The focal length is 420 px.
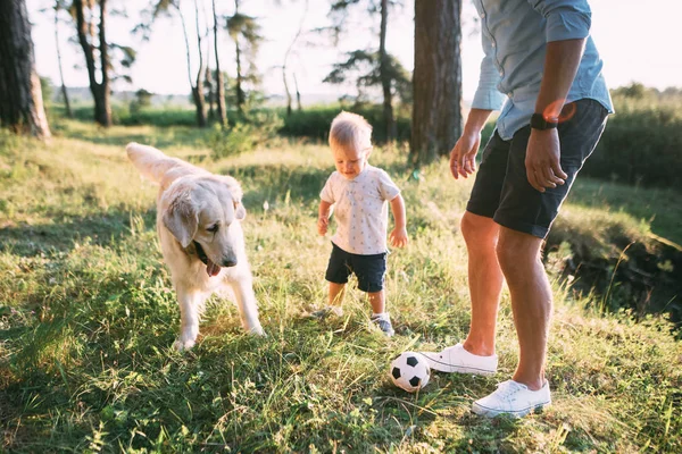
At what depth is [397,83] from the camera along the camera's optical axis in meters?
16.9

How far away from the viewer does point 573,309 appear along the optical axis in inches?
135

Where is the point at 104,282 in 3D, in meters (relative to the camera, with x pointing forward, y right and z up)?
(3.31, -1.87, -0.43)

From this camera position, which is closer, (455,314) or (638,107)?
(455,314)

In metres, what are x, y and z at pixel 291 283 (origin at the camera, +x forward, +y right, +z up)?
(3.44, -0.40, -0.46)

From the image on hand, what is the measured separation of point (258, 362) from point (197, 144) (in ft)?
38.4

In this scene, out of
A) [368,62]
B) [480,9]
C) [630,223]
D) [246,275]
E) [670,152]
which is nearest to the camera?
[480,9]

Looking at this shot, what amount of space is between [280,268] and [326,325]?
0.98 m

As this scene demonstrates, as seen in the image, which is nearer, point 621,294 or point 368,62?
point 621,294

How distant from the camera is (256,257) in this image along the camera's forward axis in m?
3.92

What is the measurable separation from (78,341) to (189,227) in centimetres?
107

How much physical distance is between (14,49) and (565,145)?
882 cm

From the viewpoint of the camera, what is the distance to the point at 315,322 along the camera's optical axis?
2.89 metres

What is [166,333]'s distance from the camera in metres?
2.75

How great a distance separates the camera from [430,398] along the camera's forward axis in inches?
88.4

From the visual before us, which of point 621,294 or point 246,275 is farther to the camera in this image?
point 621,294

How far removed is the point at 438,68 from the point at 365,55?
11.6 metres

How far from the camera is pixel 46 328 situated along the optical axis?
2.50m

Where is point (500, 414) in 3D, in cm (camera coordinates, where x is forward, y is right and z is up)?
(208, 79, -93)

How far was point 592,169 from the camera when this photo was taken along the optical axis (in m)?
12.2

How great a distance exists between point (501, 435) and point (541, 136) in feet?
4.59

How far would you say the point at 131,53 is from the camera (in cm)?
2166

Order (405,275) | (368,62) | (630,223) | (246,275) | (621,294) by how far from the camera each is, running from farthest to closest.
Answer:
(368,62) → (630,223) → (621,294) → (405,275) → (246,275)
